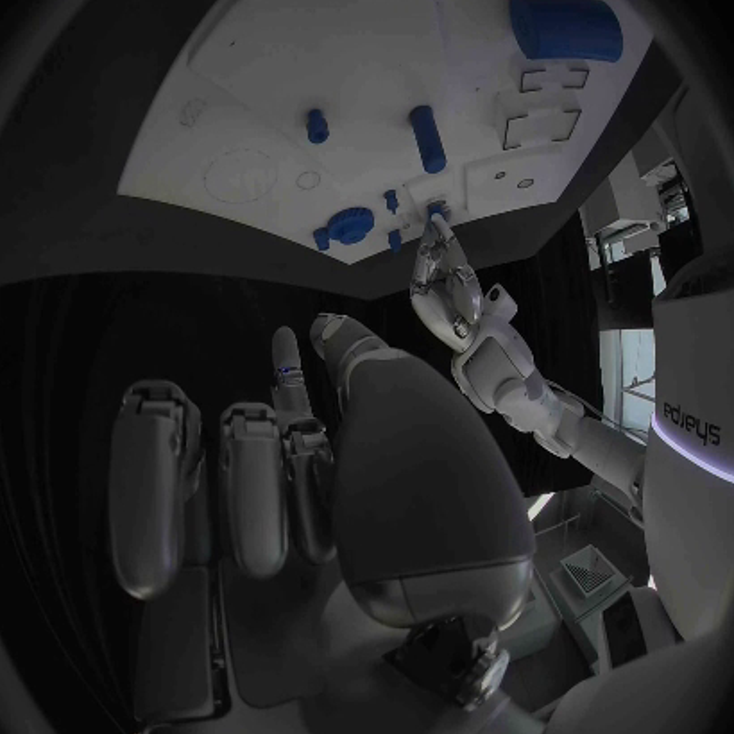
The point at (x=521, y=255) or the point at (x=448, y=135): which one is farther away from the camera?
Probably the point at (x=521, y=255).
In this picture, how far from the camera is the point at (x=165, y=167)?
Roughly 11.1 centimetres.
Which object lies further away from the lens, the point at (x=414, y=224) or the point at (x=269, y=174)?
The more distant is the point at (x=414, y=224).
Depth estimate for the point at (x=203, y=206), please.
The point at (x=203, y=206) sits about 17.2 centimetres away.
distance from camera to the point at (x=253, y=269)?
Estimated at 35.5 centimetres.
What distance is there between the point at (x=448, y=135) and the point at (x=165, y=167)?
Estimated: 22.9 centimetres.
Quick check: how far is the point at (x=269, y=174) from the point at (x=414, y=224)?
I'd say 23.1 centimetres.
